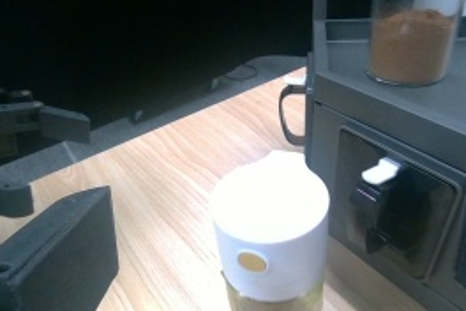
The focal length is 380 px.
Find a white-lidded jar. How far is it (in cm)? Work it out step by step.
Pixel: (270, 198)
Opposite edges: (222, 269), (326, 248)
Apparent span = √((326 - 222)² + (269 - 248)²) = 106 px
Physical span ≈ 6.0 cm
Depth = focal length · physical span / apparent span = 380 · 6.0 / 106 = 21.5 cm
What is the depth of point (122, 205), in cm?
42.5
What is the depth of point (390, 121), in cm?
23.6
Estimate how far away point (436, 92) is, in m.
0.277
